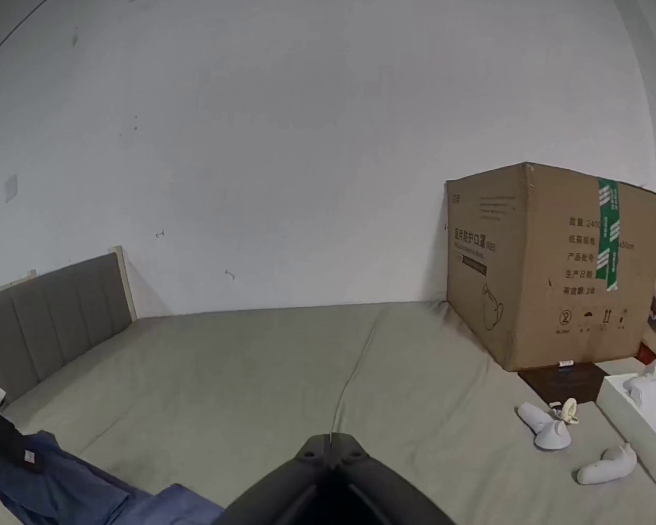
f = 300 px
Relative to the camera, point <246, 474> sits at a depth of 38 centimeters.
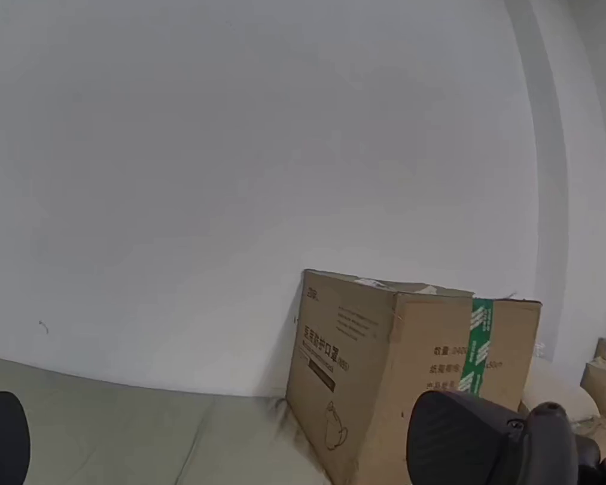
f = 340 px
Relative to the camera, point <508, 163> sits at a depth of 162 centimeters.
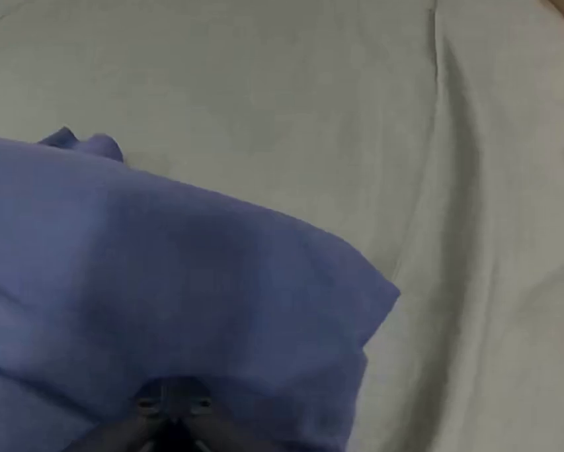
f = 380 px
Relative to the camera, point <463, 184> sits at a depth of 21 centimeters.
